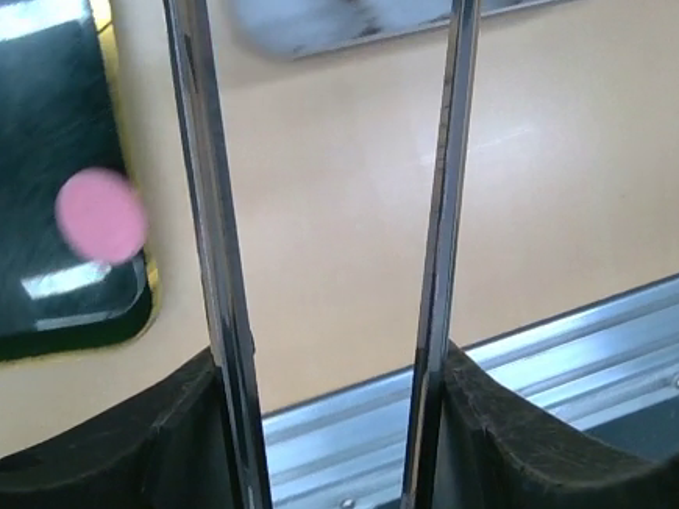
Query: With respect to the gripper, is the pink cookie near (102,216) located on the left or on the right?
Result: Left.
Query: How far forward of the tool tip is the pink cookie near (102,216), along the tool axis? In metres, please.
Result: 0.116 metres.
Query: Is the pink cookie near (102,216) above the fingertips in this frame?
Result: Yes.
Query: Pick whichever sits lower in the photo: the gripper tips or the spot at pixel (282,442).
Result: The spot at pixel (282,442).
